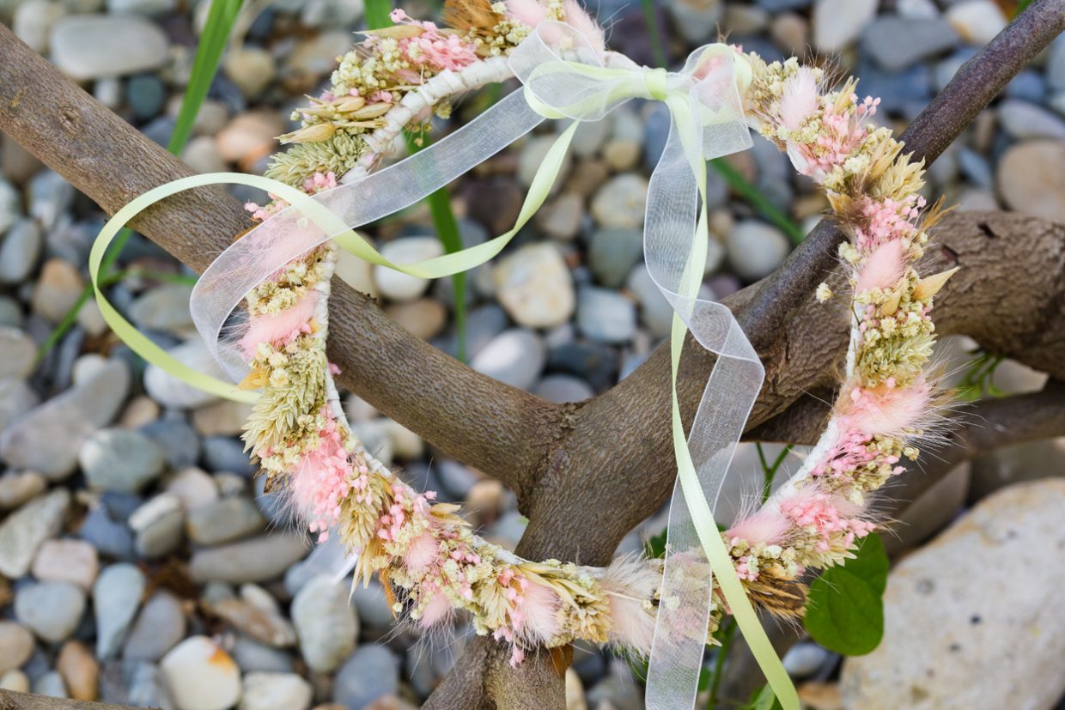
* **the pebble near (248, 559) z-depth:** 23.1 in
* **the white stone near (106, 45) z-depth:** 26.7 in
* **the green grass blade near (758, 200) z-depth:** 22.8 in
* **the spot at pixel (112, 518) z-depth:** 23.4 in
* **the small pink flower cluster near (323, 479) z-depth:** 15.7 in
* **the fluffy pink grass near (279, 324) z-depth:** 15.9 in
